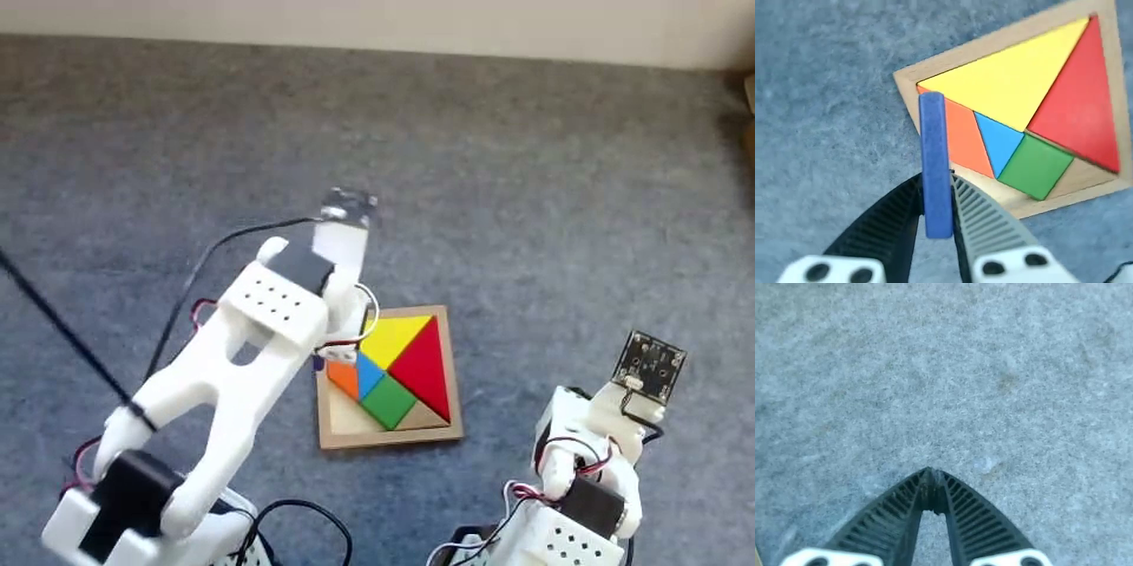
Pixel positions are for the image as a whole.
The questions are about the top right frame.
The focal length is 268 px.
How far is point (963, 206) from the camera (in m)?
0.101
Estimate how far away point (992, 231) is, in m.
0.088
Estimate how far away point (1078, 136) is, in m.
0.168
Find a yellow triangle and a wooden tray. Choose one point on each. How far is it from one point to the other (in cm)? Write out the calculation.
Yellow triangle: pixel (1009, 76), depth ≈ 15.4 cm
Wooden tray: pixel (992, 47), depth ≈ 14.8 cm
Offset in the image plane ≈ 1.8 cm
Depth offset = 15.4 − 14.8 = 0.6 cm
Straight-line distance = √(offset in the image plane² + depth offset²) = √(1.8² + 0.6²) = 1.9 cm
